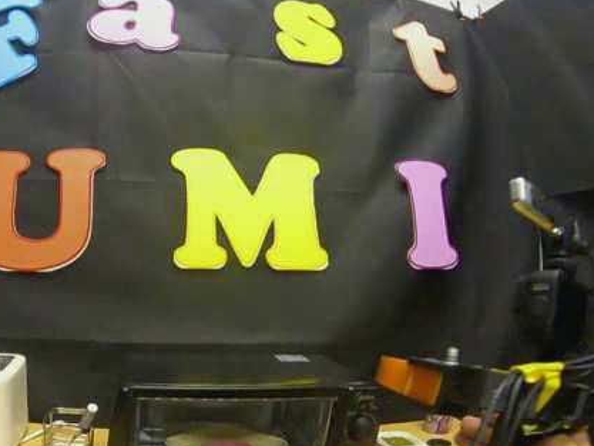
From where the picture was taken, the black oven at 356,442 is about 523 millimetres away.
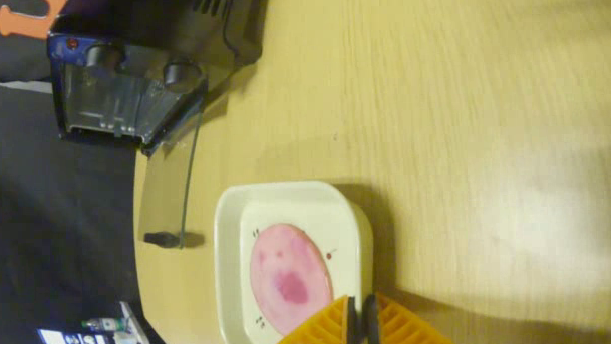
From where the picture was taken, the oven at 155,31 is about 228 millimetres away.
